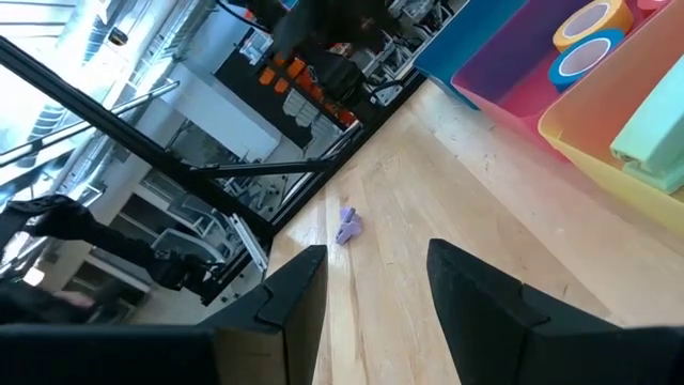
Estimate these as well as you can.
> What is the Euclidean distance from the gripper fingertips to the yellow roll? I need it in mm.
359 millimetres
